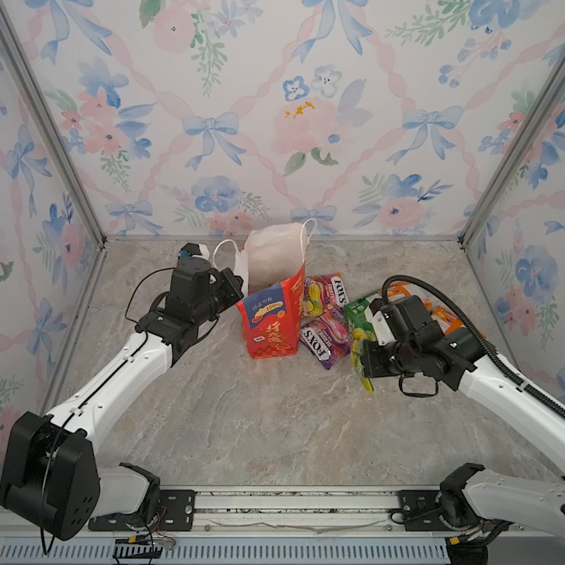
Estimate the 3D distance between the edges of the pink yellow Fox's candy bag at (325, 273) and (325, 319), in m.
0.136
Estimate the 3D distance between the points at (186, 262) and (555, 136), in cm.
91.2
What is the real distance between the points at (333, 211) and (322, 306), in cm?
33.0
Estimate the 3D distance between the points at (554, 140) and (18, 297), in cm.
131.4
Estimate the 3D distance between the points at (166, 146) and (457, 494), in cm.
100.4
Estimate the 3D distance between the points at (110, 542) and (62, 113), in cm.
95.3
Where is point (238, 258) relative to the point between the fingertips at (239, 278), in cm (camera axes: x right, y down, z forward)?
-0.3, -4.4, 1.6
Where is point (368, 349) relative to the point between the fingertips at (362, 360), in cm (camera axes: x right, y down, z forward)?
-1.5, -4.1, -10.1
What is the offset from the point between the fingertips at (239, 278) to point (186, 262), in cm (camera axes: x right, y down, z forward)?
-7.9, -2.7, -18.9
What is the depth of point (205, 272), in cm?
62.2
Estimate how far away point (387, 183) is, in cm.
112.4
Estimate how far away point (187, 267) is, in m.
0.624
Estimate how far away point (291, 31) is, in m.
0.824
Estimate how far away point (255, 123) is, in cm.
98.6
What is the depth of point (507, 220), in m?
1.080
